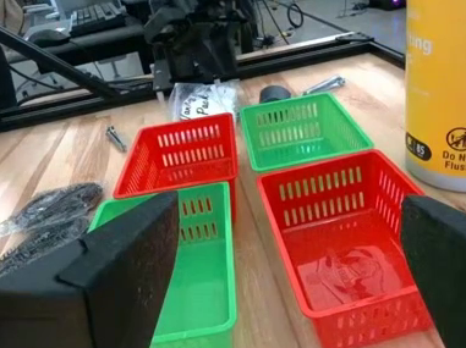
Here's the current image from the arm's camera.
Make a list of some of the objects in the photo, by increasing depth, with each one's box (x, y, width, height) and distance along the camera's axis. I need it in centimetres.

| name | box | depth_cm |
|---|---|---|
| red plastic basket | [114, 114, 125, 107] | 48.9 |
| green plastic basket | [241, 93, 132, 79] | 49.8 |
| metal bolt | [303, 76, 43, 19] | 65.4 |

